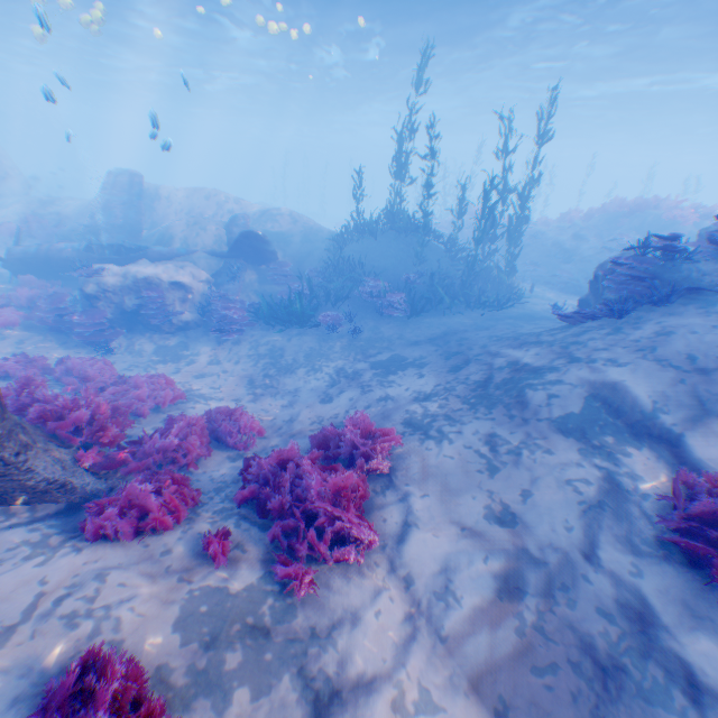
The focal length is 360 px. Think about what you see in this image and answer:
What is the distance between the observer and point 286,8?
20.0 metres

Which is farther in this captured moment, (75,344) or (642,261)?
(75,344)

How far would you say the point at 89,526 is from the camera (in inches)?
153

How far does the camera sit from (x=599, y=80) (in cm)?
2706

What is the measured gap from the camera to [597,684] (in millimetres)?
3104

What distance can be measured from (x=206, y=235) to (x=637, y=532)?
16.5 meters

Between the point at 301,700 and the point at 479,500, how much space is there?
2990 mm

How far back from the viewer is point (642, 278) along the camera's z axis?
7805mm

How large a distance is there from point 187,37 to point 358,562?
114ft

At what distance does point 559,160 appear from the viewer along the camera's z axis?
7419 cm

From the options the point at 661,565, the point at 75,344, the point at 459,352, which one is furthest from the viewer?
the point at 75,344

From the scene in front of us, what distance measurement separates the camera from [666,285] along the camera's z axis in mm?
7332

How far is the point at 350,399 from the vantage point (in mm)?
8742

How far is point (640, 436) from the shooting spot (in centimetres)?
517

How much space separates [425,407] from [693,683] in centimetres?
502

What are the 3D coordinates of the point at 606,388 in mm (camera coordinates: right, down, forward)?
(4059, 488, 5891)

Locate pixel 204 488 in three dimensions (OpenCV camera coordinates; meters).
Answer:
(-2.30, 1.93, 5.36)

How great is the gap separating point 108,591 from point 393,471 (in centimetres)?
380

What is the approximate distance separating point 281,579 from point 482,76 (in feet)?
119

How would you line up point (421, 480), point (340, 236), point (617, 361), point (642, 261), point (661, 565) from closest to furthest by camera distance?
point (661, 565)
point (421, 480)
point (617, 361)
point (642, 261)
point (340, 236)

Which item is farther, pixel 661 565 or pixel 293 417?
pixel 293 417

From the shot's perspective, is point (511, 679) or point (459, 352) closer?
point (511, 679)

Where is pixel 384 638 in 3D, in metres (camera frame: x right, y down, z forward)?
(0.24, 2.72, 3.48)
